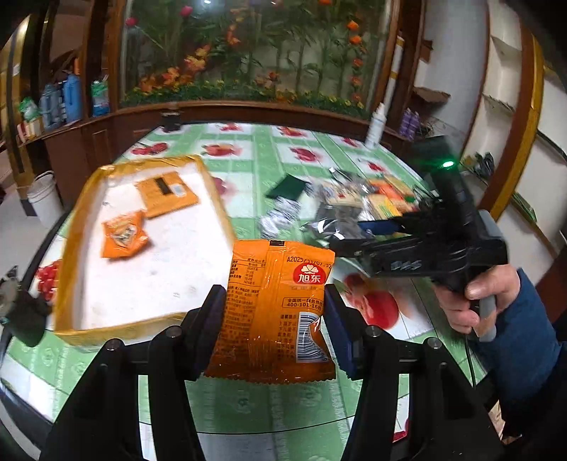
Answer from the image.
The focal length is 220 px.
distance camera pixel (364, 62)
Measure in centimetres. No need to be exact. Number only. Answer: 108
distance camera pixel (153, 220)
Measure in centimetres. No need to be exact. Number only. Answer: 26
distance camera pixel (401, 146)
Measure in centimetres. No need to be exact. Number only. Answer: 129
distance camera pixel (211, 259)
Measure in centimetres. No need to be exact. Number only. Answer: 23
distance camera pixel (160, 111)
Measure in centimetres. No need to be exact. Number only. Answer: 106
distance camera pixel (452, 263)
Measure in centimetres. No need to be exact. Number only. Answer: 12
